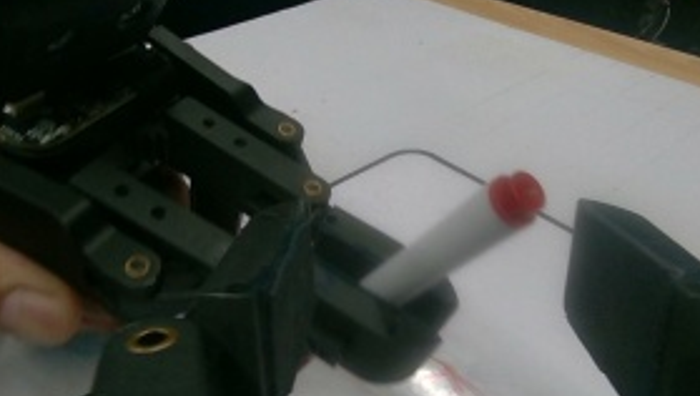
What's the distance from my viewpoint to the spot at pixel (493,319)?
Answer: approximately 8.6 inches
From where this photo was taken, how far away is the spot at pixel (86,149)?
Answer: approximately 5.5 inches
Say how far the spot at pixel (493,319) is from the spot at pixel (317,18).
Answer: approximately 15.7 inches
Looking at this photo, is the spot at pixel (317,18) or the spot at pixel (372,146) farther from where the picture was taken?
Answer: the spot at pixel (317,18)
